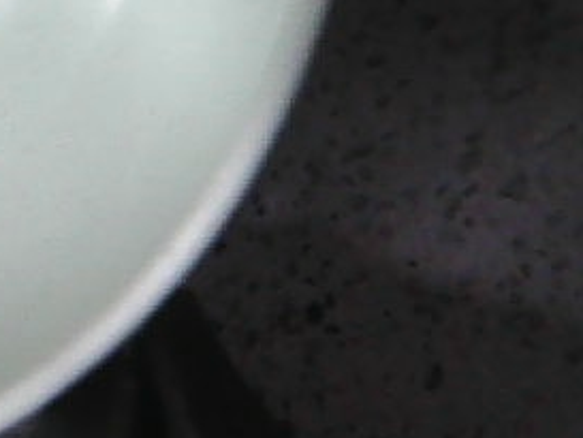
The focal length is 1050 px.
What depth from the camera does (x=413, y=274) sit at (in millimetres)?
149

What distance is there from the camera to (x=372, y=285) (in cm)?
14.9

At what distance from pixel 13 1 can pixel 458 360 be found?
78mm

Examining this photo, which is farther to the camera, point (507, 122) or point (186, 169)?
point (507, 122)

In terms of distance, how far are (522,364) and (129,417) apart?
0.074 metres

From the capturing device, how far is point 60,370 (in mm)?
94

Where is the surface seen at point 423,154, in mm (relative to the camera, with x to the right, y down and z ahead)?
(18, -9, 147)

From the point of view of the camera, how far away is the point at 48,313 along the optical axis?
0.362 feet

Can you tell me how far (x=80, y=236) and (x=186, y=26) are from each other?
0.028 metres

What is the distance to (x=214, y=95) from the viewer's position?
11.1 cm

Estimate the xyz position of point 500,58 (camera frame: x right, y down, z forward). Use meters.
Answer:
(0.028, -0.022, 0.146)

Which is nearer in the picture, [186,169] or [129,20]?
[186,169]

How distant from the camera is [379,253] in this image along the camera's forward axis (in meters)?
0.149

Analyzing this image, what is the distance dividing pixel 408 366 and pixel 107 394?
67 millimetres

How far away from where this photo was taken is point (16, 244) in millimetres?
125

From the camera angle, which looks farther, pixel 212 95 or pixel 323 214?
pixel 323 214

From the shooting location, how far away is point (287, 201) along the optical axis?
149 mm

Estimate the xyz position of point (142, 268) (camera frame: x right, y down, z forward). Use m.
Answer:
(-0.014, 0.005, 0.097)

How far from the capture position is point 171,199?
0.346ft
